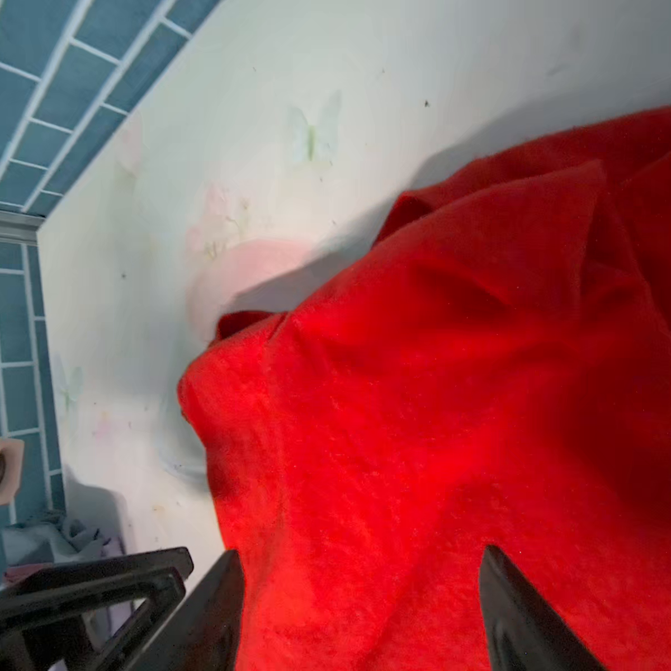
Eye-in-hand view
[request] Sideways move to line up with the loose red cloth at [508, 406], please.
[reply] Roughly 52 millimeters to the right for the loose red cloth at [508, 406].
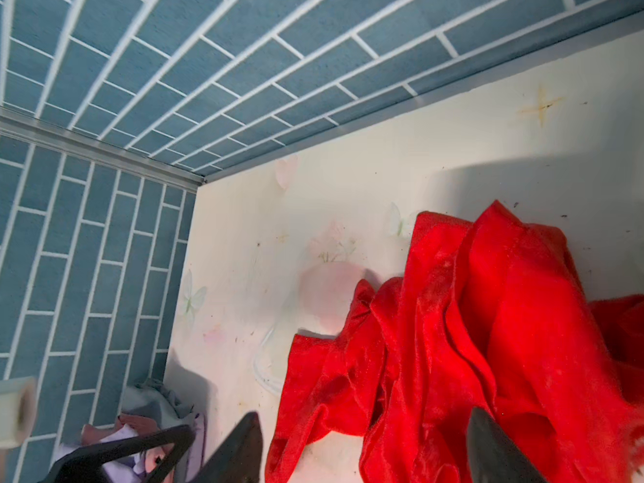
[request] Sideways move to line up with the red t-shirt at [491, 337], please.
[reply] Roughly 74 millimeters to the right for the red t-shirt at [491, 337].
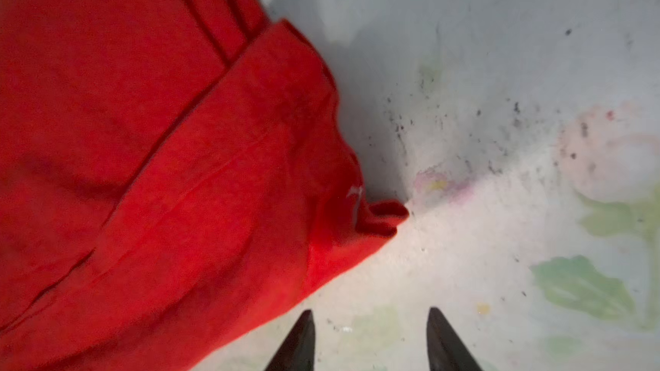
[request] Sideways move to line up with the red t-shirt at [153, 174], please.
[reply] Roughly 106 millimeters to the left for the red t-shirt at [153, 174].
